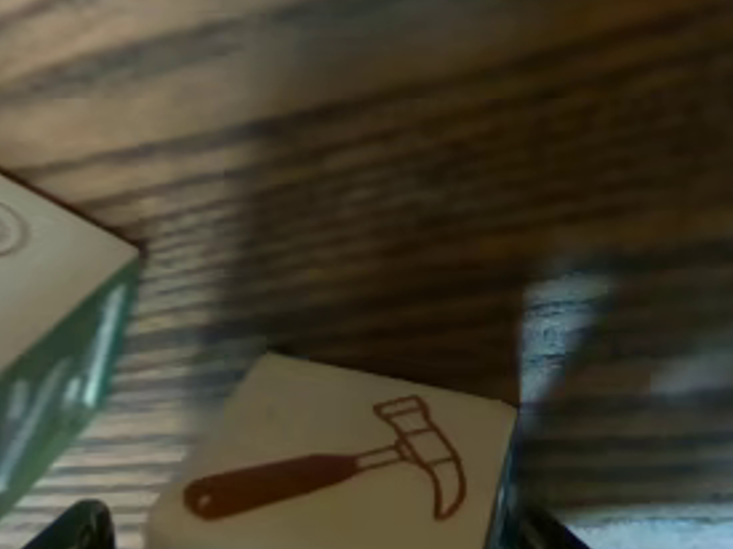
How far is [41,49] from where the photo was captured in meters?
0.094

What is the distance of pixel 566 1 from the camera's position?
76 millimetres

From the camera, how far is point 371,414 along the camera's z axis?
0.095 metres

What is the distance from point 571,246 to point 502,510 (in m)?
0.030

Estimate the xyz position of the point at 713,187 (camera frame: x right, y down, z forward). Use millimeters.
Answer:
(31, -8, 80)

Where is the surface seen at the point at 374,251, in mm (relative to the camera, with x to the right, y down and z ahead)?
(1, -3, 94)

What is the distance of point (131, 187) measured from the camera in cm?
9.9

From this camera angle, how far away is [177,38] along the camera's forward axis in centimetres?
8.9

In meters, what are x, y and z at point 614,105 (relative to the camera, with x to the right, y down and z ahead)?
(0.022, -0.015, 0.079)

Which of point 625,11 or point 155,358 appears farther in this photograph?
point 155,358

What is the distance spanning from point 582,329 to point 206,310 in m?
0.043

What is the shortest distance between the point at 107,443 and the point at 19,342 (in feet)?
0.138

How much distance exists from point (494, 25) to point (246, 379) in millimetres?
47

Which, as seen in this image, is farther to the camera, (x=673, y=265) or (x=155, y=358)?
(x=155, y=358)

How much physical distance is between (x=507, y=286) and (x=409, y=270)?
0.034 ft

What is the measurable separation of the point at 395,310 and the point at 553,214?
0.021 m

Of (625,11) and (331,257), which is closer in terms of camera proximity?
(625,11)

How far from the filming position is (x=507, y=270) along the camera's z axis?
9.0cm

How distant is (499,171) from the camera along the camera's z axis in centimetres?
8.5

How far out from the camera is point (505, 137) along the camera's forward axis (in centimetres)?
8.3

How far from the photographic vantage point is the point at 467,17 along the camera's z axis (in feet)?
0.260
